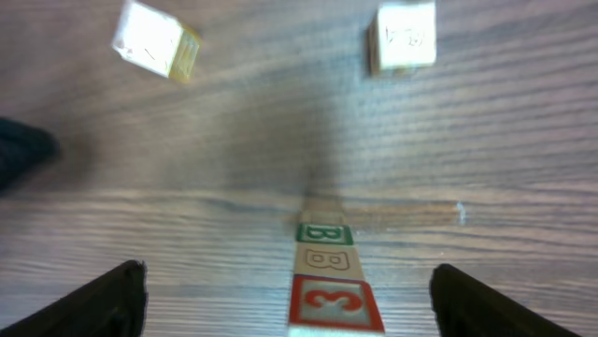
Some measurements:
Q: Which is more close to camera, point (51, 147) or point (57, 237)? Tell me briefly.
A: The nearer to the camera, of point (51, 147) and point (57, 237), is point (51, 147).
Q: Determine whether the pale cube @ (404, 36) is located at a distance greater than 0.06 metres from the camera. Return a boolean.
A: True
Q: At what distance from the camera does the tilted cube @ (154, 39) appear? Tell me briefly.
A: Measured from the camera, the tilted cube @ (154, 39) is 0.168 metres away.
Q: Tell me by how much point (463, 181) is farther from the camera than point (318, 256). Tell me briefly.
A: The front-to-back separation from point (318, 256) back to point (463, 181) is 0.066 metres.
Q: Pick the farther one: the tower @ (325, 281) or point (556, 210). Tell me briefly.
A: Given the tower @ (325, 281) and point (556, 210), the farther one from the lens is point (556, 210).
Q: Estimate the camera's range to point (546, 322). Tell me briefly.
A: Looking through the camera, point (546, 322) is about 0.061 metres away.
